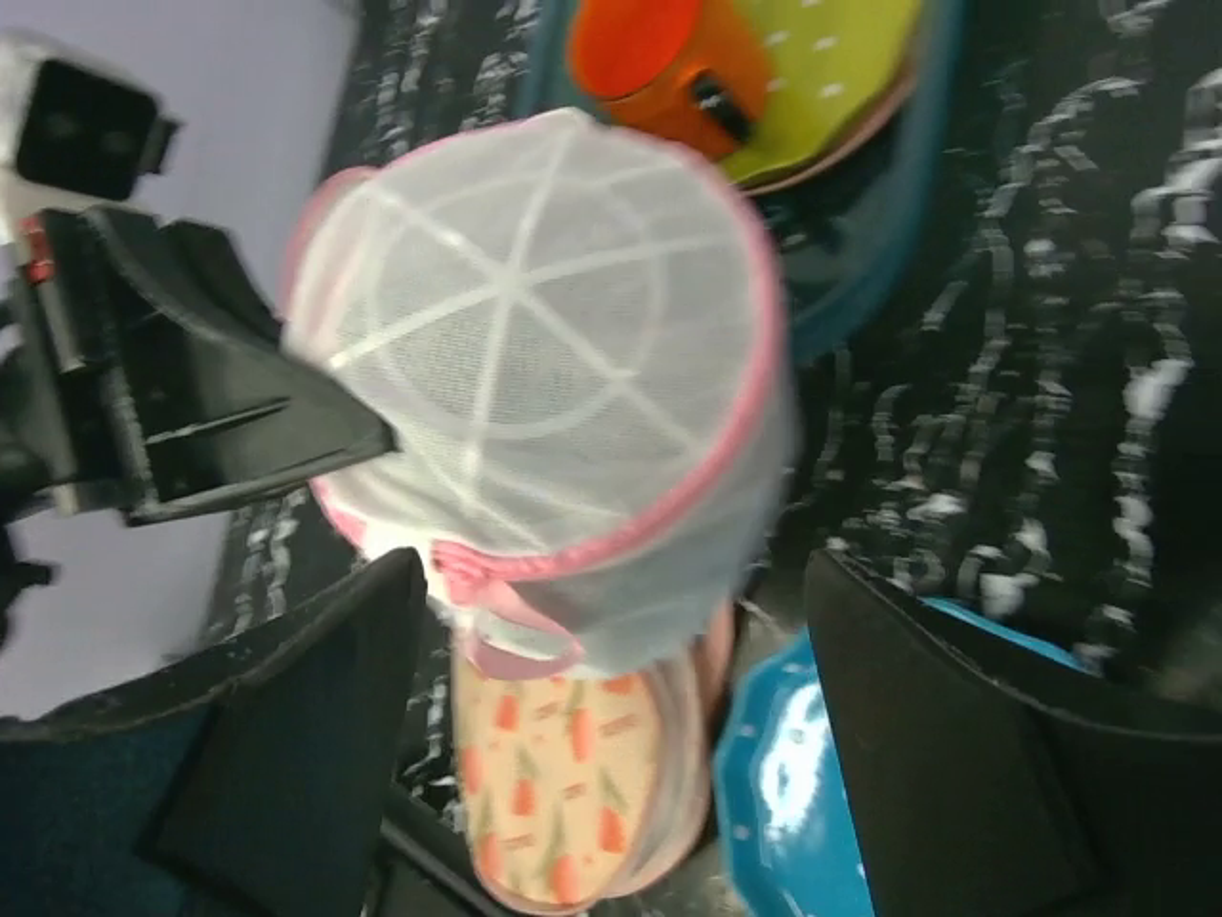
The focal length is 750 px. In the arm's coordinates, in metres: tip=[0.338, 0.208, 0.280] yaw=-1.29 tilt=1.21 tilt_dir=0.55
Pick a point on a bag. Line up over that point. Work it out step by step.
Bag: at (554, 363)
Spot straight below the gripper: (940, 616)
Offset right in the picture ≈ -0.043 m
Offset up in the picture ≈ 0.064 m
Picture right, in the arm's axes = (cos(yaw), sin(yaw)) = (cos(-1.29), sin(-1.29)) = (0.277, -0.961)
Picture up, in the arm's axes = (-sin(yaw), cos(yaw)) = (0.961, 0.277)
Move = offset right × picture right + offset up × picture up = -0.043 × (0.277, -0.961) + 0.064 × (0.961, 0.277) = (0.050, 0.059) m
Goal = tip + move = (0.338, 0.208) + (0.050, 0.059) = (0.388, 0.267) m
Length of the move = √(0.050² + 0.059²) = 0.077 m
Lined up already (within 0.02 m)? 0.077 ≥ 0.02, so no
